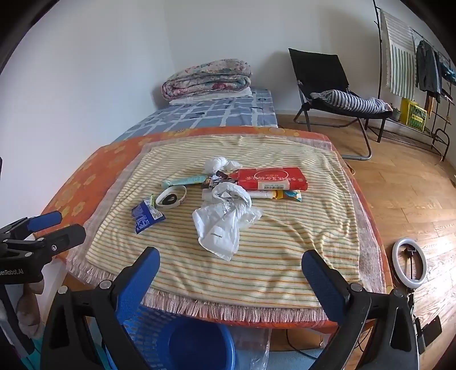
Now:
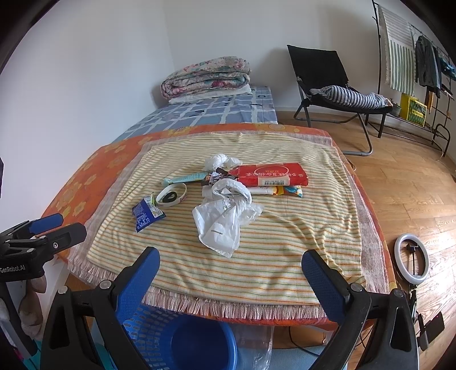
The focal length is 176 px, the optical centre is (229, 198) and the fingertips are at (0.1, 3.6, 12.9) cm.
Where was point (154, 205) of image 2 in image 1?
[154, 207]
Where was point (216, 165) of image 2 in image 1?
[216, 168]
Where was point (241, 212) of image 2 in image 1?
[241, 216]
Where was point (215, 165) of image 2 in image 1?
[215, 168]
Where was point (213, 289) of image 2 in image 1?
[212, 291]
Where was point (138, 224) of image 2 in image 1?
[138, 226]
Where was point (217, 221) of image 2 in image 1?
[217, 225]
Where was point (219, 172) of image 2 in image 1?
[219, 175]
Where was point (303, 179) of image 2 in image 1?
[302, 183]
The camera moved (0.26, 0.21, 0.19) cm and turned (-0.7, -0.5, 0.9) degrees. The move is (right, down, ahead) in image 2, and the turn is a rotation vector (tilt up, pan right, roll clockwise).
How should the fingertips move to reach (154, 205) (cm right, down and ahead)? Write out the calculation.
Match in image 1: (154, 207)
Lens distortion: small
Without the rotation = (154, 207) rotated by (0.7, 0.5, -0.9) degrees = (156, 206)
Disparity in x = 156 - 154 = 2 px, too small to triangulate
Depth by eye ≈ 34.5 cm
Right of the camera ≈ -15.8 cm
Down from the camera ≈ 1.5 cm
From the fingertips = (right, down, depth) - fingertips = (-15.8, 1.5, 34.5) - (0.1, 3.6, 12.9) = (-15.9, -2.1, 21.6) cm
Between the fingers? no
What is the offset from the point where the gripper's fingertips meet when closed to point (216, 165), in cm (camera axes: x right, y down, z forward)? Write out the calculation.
Match in image 1: (216, 168)
Lens distortion: small
Without the rotation = (216, 168) rotated by (0.7, 0.5, -0.9) degrees = (217, 166)
Disparity in x = 217 - 216 = 1 px, too small to triangulate
Depth by eye ≈ 37.3 cm
Right of the camera = (x - centre x) * depth / focal length = (216 - 229) * 37.3 / 176 = -2.8 cm
Down from the camera = (y - centre y) * depth / focal length = (165 - 198) * 37.3 / 176 = -7.0 cm
From the fingertips = (right, down, depth) - fingertips = (-2.8, -7.0, 37.3) - (0.1, 3.6, 12.9) = (-2.9, -10.6, 24.4) cm
Between the fingers? no
